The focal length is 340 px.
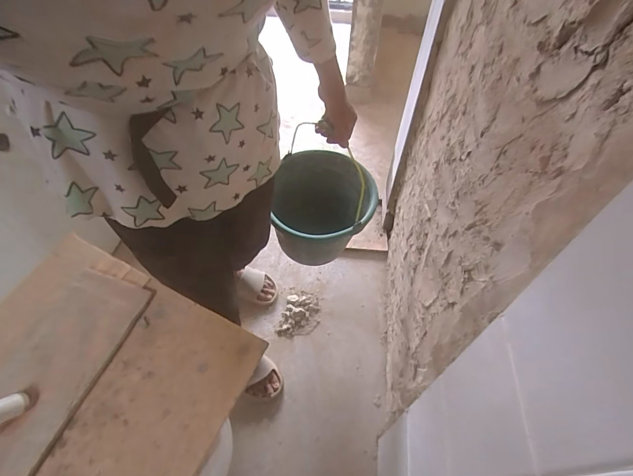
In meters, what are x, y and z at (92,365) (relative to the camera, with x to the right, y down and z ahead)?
(-0.361, 0.206, 0.544)

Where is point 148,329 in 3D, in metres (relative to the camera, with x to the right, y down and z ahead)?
(-0.293, 0.160, 0.588)

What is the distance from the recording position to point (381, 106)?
1.819 m

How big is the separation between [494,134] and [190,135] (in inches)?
15.32

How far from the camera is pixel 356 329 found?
111.5 cm

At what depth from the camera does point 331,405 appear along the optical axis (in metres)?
0.973

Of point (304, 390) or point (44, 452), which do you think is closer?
point (44, 452)

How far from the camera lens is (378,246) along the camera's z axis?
51.48 inches

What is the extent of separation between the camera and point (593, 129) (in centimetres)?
27.5

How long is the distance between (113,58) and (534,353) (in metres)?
0.416

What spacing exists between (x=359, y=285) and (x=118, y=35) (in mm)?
1079

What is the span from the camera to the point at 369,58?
1.705 metres

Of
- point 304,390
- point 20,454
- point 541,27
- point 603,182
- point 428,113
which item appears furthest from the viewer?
point 304,390

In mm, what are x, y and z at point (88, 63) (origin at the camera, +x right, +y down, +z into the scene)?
(-168, -128, 248)

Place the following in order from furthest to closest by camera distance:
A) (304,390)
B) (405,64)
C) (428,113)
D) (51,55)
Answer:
(405,64), (304,390), (428,113), (51,55)

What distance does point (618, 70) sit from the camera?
0.852 feet

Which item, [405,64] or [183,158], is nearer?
[183,158]

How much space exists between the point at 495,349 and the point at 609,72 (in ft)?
0.877

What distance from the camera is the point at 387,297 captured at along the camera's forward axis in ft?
3.794

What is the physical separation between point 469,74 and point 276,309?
0.860 m

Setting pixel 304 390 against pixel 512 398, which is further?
pixel 304 390

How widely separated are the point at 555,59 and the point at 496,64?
14.9 cm

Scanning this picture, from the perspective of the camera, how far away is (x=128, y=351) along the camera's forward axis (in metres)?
0.572
